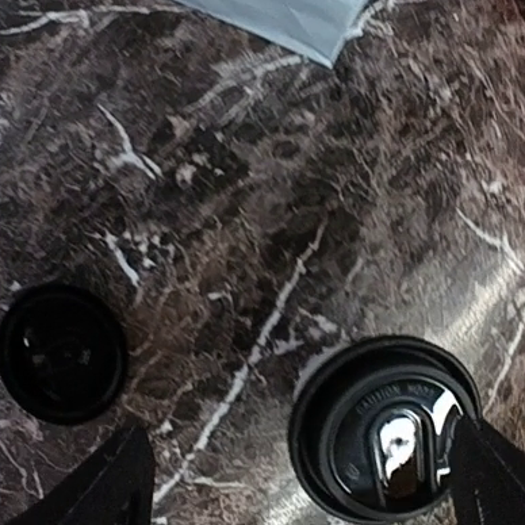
1. Give me the depth of the round black plastic lid at (62, 345).
A) 0.568m B) 0.267m
B) 0.267m
2. Must the jaws be moved left so they line up with the round black plastic lid at (62, 345)?
A) No B) Yes
B) Yes
